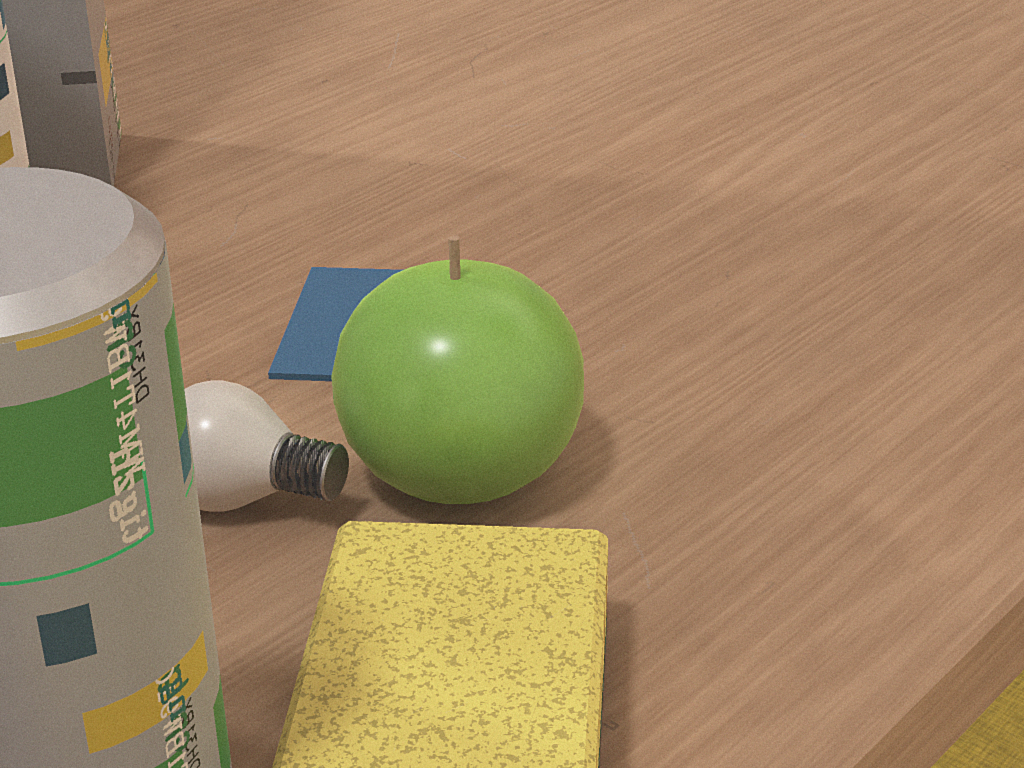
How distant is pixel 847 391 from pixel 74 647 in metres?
0.261

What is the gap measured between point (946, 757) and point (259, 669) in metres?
1.165

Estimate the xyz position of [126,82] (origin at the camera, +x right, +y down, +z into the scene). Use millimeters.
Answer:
(-146, -114, 676)

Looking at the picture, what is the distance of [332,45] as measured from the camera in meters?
0.707

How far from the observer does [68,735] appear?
277 mm

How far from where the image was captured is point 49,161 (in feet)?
1.900

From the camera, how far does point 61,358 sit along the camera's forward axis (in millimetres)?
247

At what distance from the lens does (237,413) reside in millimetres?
417

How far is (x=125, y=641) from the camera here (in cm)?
27.5

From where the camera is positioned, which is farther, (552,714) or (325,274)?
(325,274)

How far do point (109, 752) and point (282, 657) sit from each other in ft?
0.340

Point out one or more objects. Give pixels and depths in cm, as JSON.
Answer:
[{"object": "bulb", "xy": [254, 450], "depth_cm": 41.5}]

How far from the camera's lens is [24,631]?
266 millimetres

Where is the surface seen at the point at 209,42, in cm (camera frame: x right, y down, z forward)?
(-12.1, -13.6, 71.2)

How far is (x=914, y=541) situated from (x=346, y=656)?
14.7cm

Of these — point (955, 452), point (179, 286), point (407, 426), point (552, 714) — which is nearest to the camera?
point (552, 714)

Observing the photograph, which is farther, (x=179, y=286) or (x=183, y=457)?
(x=179, y=286)

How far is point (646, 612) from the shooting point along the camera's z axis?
396 mm
